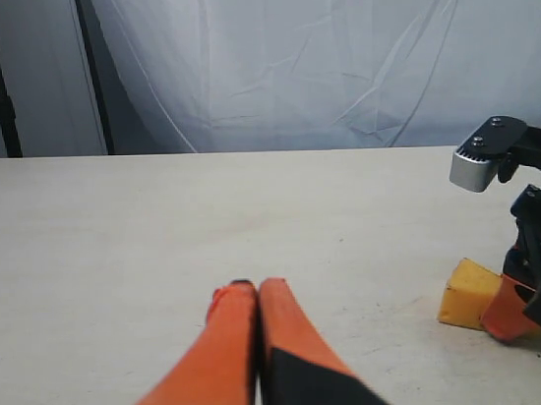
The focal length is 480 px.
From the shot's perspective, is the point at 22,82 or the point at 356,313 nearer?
the point at 356,313

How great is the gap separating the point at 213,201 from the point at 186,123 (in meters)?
0.216

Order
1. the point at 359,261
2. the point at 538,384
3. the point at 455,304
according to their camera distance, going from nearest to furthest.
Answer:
the point at 538,384
the point at 455,304
the point at 359,261

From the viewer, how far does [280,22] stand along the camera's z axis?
648 millimetres

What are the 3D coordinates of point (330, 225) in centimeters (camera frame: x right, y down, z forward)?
(6.1, 2.4, 50.5)

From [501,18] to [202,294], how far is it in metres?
0.536

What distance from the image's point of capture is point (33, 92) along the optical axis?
805mm

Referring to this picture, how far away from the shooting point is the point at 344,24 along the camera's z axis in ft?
2.139

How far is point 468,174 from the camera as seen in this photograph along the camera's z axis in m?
0.321

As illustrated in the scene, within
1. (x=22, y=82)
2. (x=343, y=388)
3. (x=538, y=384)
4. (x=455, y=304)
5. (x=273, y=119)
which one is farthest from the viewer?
(x=22, y=82)

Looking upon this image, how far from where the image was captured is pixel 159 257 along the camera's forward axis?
46.1 cm

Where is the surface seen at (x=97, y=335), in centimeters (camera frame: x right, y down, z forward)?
(-13.3, 10.3, 37.4)

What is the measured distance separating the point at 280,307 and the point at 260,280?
0.332 meters

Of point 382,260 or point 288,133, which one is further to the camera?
point 288,133

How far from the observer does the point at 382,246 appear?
473mm

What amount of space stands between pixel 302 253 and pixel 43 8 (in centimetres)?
58.8

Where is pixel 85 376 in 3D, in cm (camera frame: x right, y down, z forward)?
(-13.0, 12.2, 34.2)

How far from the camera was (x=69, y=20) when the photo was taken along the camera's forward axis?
2.452ft

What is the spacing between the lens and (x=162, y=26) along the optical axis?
65.3cm

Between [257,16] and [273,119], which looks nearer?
[257,16]

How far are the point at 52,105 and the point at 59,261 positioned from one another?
45.6 centimetres

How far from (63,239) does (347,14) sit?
1.491 ft

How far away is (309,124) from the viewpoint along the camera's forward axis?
713mm
